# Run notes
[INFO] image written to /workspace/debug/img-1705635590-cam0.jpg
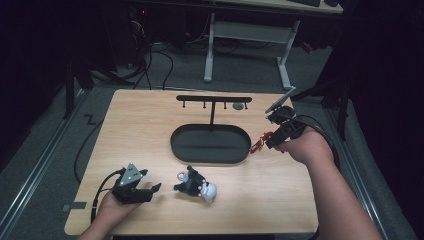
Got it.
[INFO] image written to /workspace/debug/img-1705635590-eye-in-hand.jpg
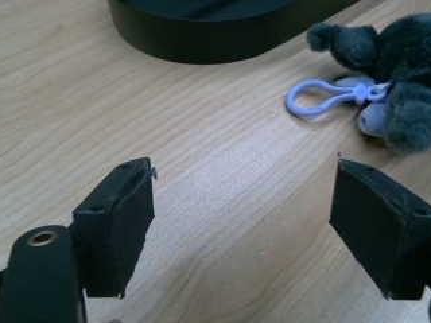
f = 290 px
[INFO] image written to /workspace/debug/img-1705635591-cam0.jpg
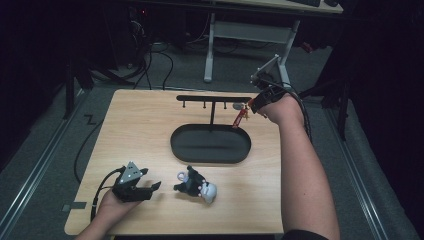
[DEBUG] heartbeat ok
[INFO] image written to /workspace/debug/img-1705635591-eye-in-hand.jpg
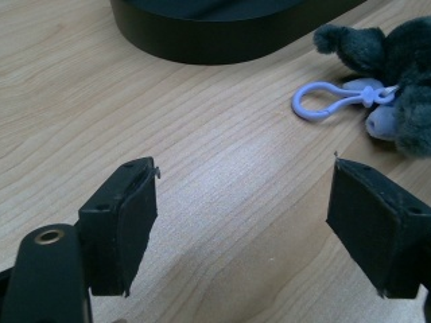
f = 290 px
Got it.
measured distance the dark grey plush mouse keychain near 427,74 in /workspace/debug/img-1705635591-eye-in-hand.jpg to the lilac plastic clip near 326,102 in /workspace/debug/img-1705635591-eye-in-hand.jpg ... 2.0in.
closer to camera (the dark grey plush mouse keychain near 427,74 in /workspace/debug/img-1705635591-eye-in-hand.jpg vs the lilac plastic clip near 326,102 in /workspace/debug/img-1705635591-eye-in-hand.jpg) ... The dark grey plush mouse keychain.
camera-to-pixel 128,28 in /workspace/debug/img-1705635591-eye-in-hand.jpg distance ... 7.8in.
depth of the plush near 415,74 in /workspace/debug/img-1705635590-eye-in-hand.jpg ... 5.4in.
